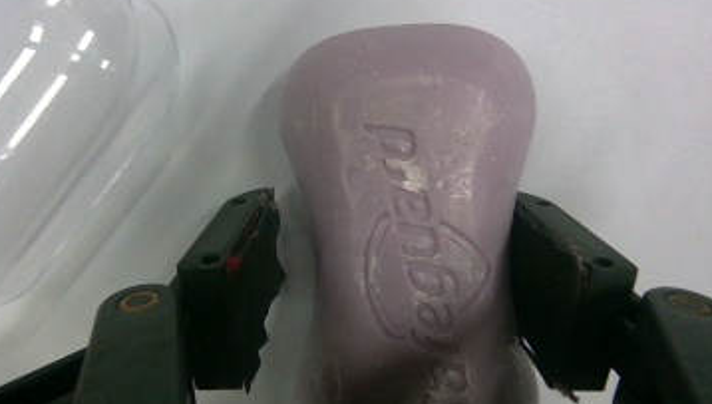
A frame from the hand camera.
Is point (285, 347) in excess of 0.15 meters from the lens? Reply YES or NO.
NO.

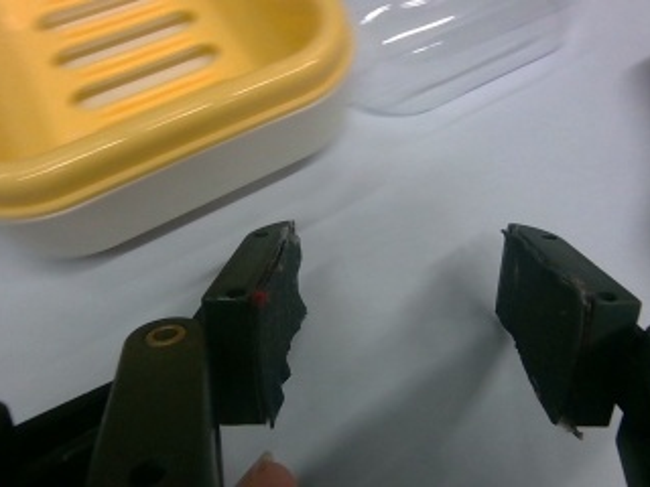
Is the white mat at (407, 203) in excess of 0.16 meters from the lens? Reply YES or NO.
NO.

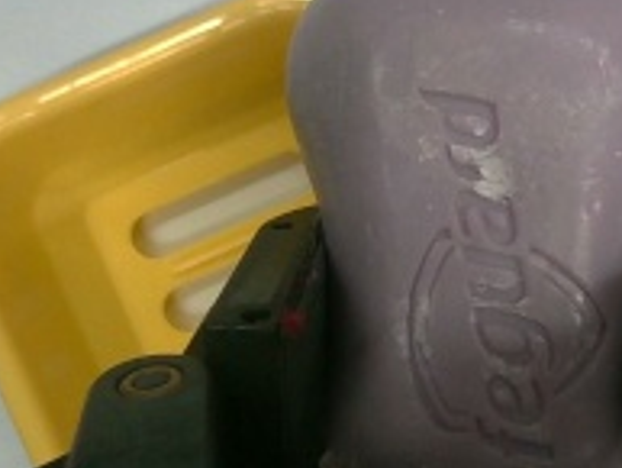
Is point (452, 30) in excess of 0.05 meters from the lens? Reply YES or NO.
YES.

